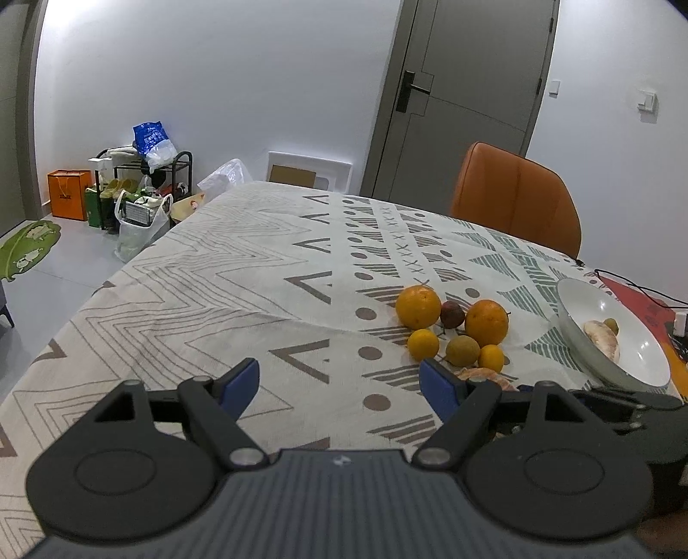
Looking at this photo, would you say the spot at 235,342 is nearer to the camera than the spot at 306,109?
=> yep
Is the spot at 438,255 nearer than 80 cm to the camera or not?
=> yep
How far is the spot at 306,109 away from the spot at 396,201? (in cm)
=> 72 cm
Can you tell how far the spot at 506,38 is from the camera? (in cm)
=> 119 cm
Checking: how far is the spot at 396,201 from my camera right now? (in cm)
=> 177 cm
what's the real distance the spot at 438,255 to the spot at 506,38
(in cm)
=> 175 cm
